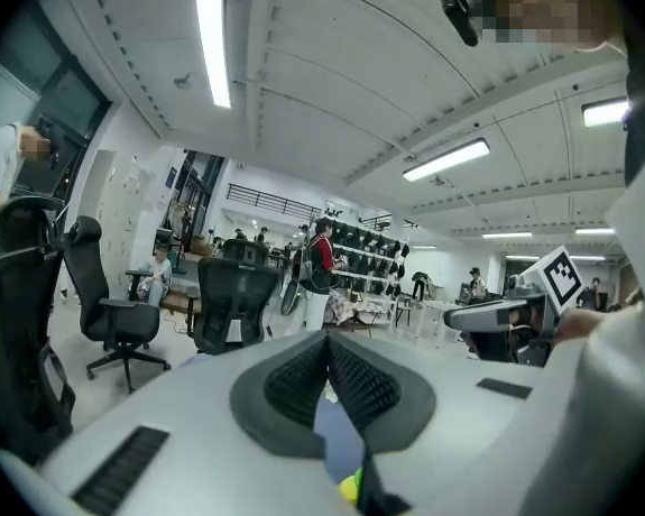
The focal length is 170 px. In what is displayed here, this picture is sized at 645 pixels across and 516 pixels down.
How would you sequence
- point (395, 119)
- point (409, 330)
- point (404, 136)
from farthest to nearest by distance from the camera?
1. point (409, 330)
2. point (404, 136)
3. point (395, 119)

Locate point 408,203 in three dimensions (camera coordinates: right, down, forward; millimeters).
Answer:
(2110, -1318, 3737)

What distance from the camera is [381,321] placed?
3253mm

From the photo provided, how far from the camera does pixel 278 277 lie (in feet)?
3.674

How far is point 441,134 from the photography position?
1.340m

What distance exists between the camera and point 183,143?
2.203 metres

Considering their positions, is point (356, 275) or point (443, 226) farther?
point (443, 226)

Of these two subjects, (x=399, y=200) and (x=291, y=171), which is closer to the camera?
(x=291, y=171)

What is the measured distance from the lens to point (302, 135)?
2197mm

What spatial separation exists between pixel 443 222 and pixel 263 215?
4.965m

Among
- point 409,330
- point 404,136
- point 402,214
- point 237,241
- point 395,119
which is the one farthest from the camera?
point 402,214

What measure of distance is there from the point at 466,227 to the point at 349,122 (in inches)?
170.38

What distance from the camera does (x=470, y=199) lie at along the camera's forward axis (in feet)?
8.161

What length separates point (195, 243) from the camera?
4426mm

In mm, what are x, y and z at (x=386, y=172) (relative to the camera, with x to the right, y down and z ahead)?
(1117, -1495, 2638)

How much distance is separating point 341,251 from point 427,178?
201.2 cm

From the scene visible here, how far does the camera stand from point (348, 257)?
2900mm

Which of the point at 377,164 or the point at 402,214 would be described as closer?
the point at 377,164

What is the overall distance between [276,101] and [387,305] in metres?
3.936

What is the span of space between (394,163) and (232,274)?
2664 mm

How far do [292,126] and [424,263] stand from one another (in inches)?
206.14

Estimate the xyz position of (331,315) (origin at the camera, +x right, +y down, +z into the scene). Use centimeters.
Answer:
(13.4, 87.3, 248.3)

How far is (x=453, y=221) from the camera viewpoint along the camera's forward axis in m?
3.735
